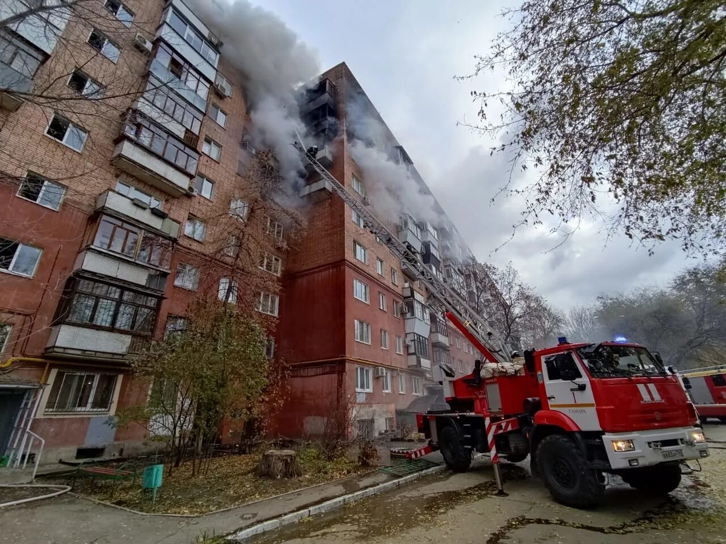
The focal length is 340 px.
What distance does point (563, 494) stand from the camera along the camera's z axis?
20.5 ft

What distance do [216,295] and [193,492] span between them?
7226 millimetres

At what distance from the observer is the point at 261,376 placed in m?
10.7

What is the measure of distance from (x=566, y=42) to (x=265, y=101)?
2187cm

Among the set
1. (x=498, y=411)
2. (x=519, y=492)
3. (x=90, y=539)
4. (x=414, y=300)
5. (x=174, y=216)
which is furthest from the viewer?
(x=414, y=300)

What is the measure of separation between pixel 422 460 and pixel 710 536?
7328 mm

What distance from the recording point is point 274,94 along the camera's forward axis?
918 inches

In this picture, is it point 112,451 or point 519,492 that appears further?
point 112,451

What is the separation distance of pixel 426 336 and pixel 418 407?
6.25m

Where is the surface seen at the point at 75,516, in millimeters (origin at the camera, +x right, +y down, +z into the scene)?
(-5322, 4534, 6223)

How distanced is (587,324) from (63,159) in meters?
73.8

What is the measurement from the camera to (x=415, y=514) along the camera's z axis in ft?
20.2

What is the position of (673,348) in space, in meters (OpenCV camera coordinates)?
(36.38, 9.00, 39.34)

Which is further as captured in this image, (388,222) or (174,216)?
(388,222)

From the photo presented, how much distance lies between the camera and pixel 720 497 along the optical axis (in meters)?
6.32

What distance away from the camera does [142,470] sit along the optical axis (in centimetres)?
1027

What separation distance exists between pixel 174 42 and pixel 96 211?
1135cm

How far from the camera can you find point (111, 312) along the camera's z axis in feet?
42.9

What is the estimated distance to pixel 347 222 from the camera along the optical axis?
21156mm

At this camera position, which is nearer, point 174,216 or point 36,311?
point 36,311

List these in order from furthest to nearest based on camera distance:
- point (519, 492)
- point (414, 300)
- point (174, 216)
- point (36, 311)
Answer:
point (414, 300) > point (174, 216) > point (36, 311) > point (519, 492)

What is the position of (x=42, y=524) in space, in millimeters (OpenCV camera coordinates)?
(-5567, 4393, 5840)

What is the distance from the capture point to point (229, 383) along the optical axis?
9609 millimetres
